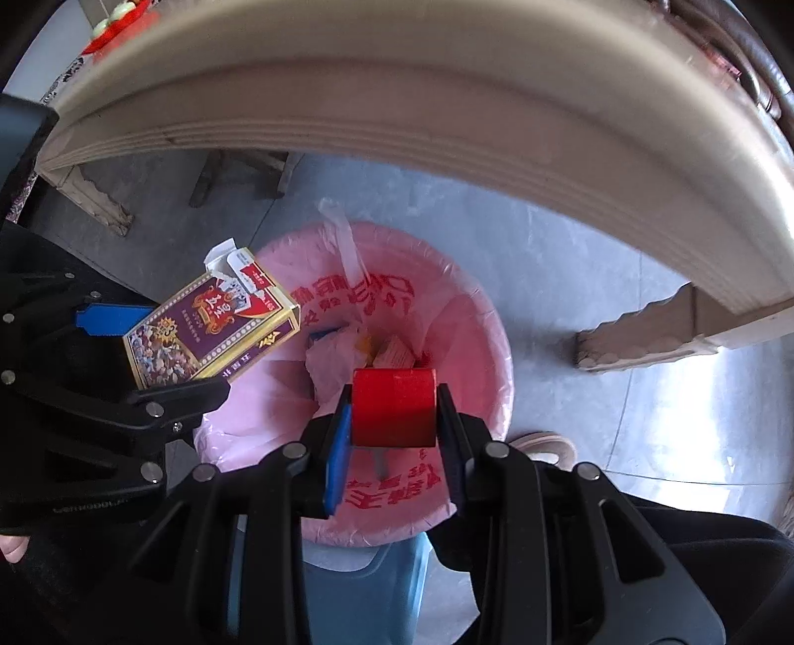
Is the red block seen at (392, 402) more than 2 cm in width? (Y/N) Y
hey, in this photo is the red block seen at (392, 402) on the left or right side of the box seen at (232, 314)? right
